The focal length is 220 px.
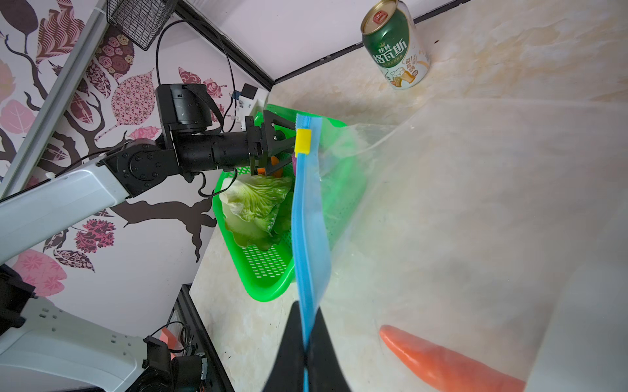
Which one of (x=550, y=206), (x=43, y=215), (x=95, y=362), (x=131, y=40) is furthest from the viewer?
(x=131, y=40)

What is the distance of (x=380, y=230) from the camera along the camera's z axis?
1.023 feet

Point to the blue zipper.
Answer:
(308, 237)

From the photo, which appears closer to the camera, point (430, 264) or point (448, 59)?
point (430, 264)

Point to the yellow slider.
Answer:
[303, 141]

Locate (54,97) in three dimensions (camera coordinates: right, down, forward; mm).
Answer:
(-559, -184, 490)

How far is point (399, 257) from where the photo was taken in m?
0.28

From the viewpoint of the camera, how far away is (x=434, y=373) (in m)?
0.21

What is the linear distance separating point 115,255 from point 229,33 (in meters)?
0.70

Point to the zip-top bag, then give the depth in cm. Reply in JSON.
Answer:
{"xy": [476, 203], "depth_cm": 24.3}

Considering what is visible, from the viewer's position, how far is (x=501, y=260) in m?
0.21

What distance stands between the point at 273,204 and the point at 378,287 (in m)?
0.21

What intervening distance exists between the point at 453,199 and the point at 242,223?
0.32 metres

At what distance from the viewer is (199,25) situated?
2.168ft

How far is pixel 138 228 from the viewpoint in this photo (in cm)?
64.1

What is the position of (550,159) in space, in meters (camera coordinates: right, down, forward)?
(0.239, -0.024, 0.214)

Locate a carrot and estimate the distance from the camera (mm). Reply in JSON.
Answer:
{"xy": [441, 363], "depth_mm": 215}

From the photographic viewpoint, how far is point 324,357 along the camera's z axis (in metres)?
0.06

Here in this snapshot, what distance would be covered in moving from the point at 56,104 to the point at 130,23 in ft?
0.82

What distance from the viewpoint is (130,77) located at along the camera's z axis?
592 mm

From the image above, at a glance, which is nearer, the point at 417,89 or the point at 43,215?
the point at 43,215
